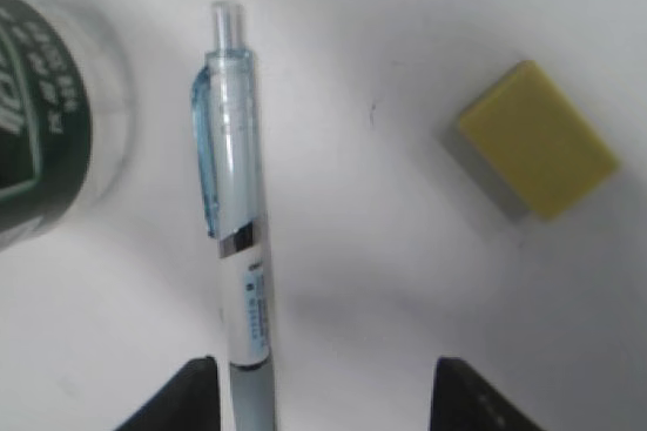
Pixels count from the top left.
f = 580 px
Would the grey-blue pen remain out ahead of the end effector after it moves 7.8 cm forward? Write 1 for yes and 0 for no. 0
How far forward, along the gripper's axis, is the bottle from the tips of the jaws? 0.9 cm
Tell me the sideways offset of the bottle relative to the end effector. left: 5.3 cm
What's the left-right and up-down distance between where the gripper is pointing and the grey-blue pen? left: 2.4 cm / up: 5.0 cm
